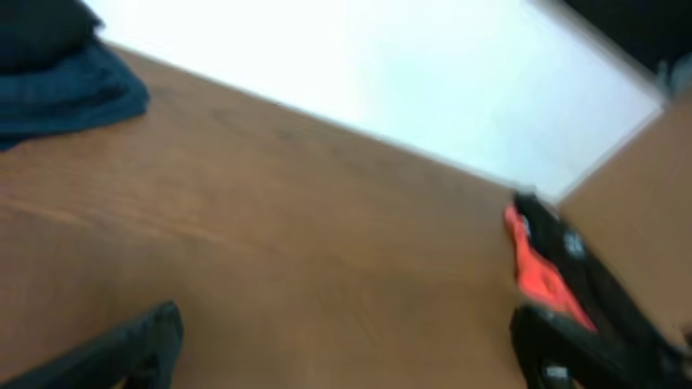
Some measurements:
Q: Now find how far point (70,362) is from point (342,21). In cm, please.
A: 60.5
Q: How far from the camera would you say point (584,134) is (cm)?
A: 87.2
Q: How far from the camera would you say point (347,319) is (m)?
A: 0.392
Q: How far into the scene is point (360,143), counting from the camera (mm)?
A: 699
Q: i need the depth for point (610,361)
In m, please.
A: 0.065
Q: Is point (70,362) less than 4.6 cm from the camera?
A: Nope.
